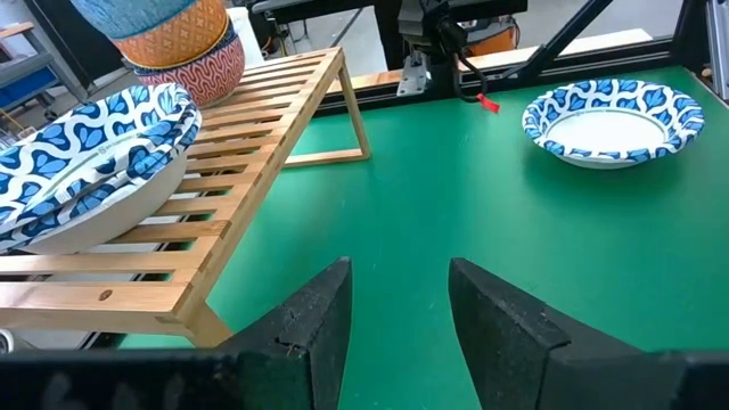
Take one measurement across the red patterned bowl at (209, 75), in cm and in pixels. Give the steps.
Real size ≈ 4.8 cm
Edge pixels: (190, 62), (205, 105)
Size in pixels = √((205 − 190)² + (105 − 62)²) = 46 px
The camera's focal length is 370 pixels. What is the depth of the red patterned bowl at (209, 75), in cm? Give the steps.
Depth = focal length × real size ÷ size in pixels = 370 × 4.8 ÷ 46 = 38.6 cm
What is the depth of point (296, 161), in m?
0.627
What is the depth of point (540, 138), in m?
0.447
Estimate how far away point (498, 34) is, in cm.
194.6
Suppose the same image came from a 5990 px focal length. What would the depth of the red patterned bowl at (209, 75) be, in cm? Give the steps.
Depth = focal length × real size ÷ size in pixels = 5990 × 4.8 ÷ 46 = 625.0 cm
